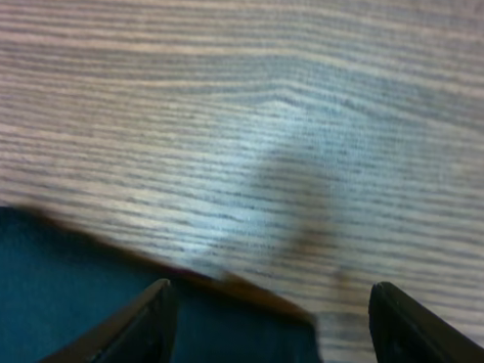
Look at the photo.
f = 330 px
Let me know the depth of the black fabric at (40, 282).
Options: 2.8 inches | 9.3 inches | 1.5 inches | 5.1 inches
5.1 inches
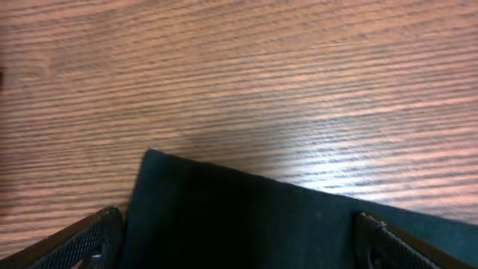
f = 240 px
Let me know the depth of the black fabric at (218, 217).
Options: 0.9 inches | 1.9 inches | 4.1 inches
4.1 inches
